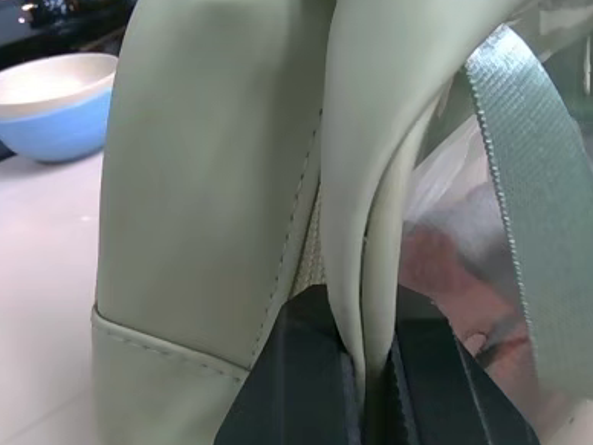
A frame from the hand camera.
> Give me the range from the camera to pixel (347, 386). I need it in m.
0.065 metres
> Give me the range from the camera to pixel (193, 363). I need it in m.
0.129 metres
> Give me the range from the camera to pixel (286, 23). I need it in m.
0.113 metres
